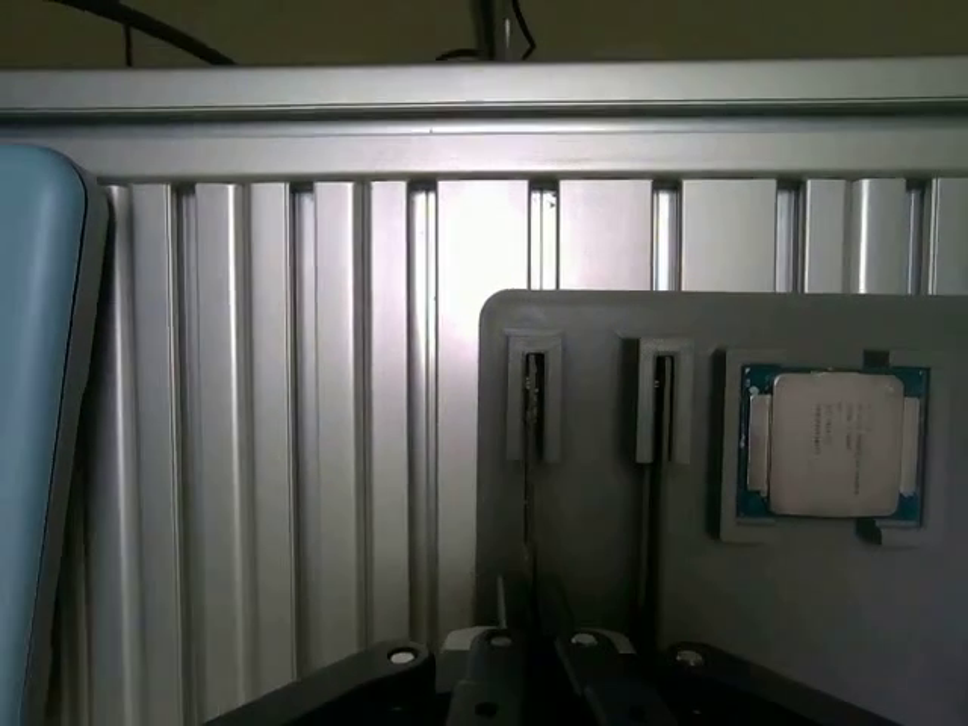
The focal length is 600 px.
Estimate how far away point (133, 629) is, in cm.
20.3
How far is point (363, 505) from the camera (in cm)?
20.0
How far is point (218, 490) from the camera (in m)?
0.200
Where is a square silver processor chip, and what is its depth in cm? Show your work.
Pixel: (838, 422)
Edge pixels: (834, 517), (838, 373)
Apparent span = √((838 − 834)² + (517 − 373)²) = 144 px
True span ≈ 4.3 cm
Depth = focal length × true span / apparent span = 600 × 4.3 / 144 = 17.9 cm
